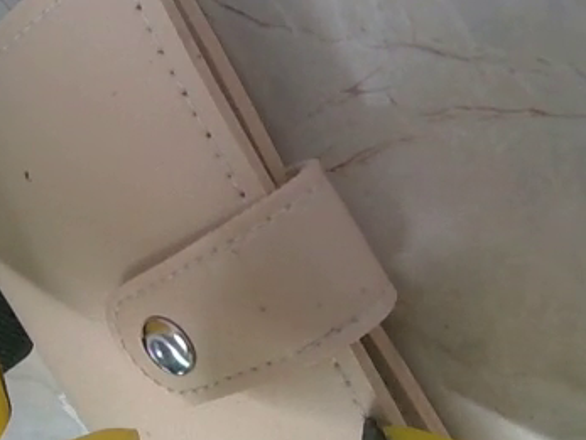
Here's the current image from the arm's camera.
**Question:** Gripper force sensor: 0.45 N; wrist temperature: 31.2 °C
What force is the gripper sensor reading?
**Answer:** The gripper force sensor reads 0.45 N.

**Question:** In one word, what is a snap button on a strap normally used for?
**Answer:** Fastening

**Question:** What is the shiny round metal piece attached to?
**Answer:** It is on the strap of the beige wallet-like item.

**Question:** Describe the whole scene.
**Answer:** A beige wallet-like item with stitched edges lies on a pale, marble-patterned surface with brownish veins. A strap with a shiny metal snap wraps over its edge. Bits of yellow and black show along the bottom and left edges of the photo.

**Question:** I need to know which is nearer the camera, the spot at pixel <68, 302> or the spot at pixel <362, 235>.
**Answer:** The spot at pixel <362, 235>

